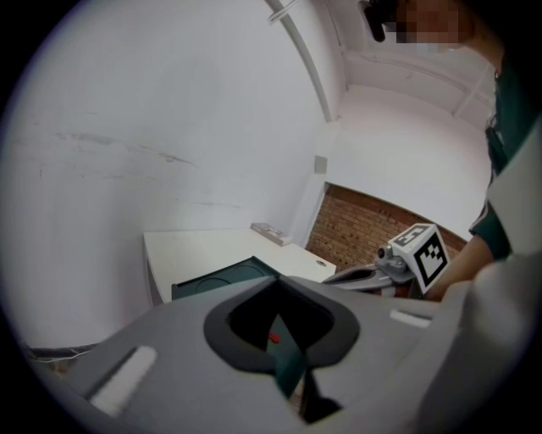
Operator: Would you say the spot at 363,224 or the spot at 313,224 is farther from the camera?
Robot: spot at 313,224
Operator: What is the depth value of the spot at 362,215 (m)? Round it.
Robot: 1.4
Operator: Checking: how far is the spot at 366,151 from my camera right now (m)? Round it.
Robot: 1.2
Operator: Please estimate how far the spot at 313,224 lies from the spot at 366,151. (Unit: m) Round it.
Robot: 1.1
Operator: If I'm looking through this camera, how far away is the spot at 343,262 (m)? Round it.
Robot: 1.4
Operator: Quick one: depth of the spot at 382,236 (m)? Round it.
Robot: 1.2
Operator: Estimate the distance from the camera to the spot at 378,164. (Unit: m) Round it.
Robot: 1.1
